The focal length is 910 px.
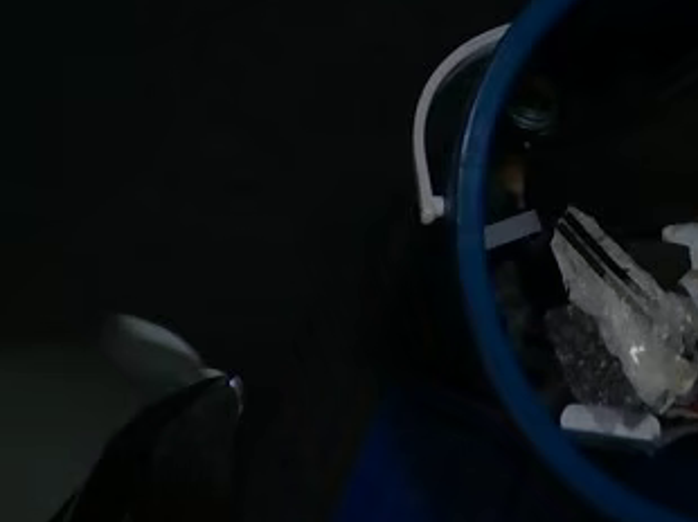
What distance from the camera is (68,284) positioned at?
0.638 meters

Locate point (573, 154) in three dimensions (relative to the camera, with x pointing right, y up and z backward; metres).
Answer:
(0.112, 0.053, -0.443)

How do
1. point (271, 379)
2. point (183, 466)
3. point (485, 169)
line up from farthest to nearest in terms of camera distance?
point (271, 379) > point (485, 169) > point (183, 466)

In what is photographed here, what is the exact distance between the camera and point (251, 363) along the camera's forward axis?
2.129 ft

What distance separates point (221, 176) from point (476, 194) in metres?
0.320

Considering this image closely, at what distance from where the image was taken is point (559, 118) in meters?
0.454

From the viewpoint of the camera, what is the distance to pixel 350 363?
2.152 feet

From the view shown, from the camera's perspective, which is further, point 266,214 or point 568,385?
point 266,214

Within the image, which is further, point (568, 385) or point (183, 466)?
point (568, 385)

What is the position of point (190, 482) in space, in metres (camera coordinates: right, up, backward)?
(-0.016, -0.022, -0.095)

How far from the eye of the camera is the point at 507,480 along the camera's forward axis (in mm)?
662

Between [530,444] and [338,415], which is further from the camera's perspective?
[338,415]

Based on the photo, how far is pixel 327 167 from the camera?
26.03 inches

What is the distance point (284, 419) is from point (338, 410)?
0.038 meters

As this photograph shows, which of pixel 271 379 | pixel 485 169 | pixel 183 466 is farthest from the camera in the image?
pixel 271 379

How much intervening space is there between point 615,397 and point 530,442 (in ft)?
0.266

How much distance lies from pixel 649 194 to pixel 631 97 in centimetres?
5.1

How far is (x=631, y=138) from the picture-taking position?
43.9 cm

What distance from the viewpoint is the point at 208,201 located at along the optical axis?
651mm

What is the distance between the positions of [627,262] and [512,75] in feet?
0.407

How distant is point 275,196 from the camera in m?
0.656

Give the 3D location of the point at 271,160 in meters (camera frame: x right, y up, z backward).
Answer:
(-0.055, 0.072, -0.658)

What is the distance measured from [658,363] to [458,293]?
0.123m
